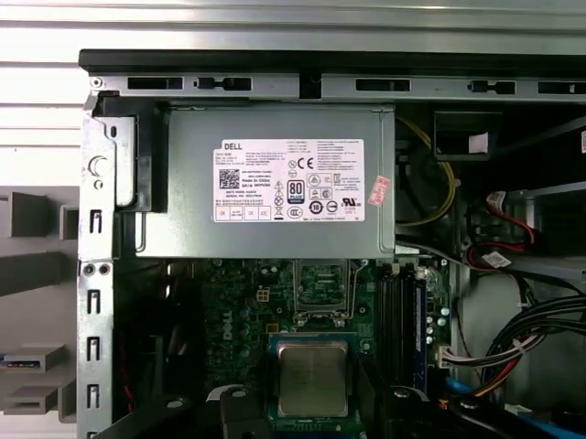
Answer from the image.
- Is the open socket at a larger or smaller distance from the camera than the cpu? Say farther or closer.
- farther
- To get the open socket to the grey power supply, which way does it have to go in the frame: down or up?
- up
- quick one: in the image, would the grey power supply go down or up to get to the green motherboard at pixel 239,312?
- down
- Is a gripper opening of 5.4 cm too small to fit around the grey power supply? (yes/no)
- yes
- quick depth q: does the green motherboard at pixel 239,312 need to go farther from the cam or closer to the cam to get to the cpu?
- closer
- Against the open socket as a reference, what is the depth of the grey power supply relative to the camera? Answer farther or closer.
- closer
